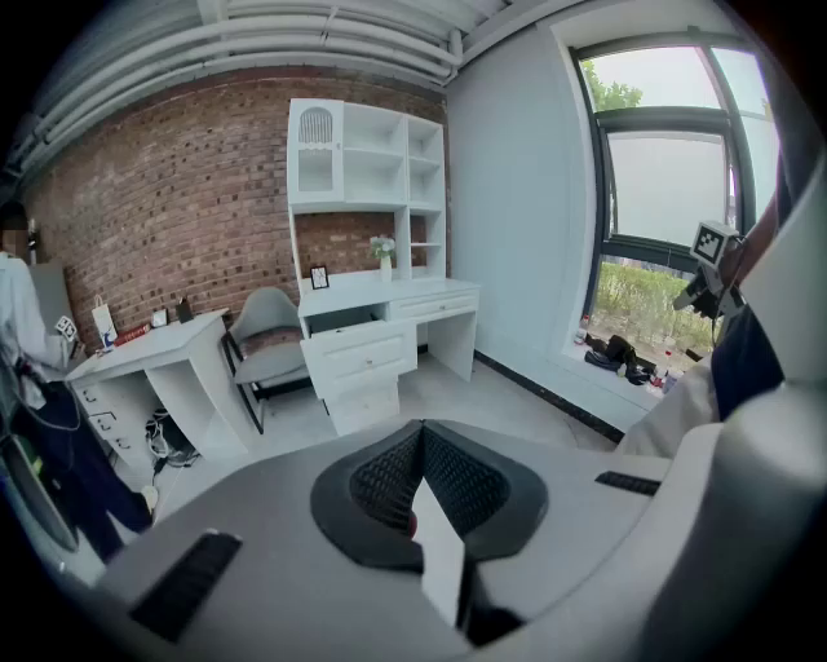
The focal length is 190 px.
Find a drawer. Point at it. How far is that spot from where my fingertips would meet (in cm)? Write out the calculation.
Where the fingertips would meet: pixel (427, 415), depth ≈ 11.0 cm
Drawer: pixel (366, 354), depth ≈ 61.9 cm
Forward = object depth - fingertip depth = 61.9 - 11.0 = 50.9 cm
Right of the fingertips ≈ -16.2 cm
Down from the fingertips ≈ 4.0 cm
Total distance = √(forward² + right² + down²) = √(50.9² + (-16.2)² + 4.0²) = 53.6 cm
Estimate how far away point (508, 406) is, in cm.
115.5
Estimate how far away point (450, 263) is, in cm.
176.8
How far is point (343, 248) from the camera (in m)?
1.273
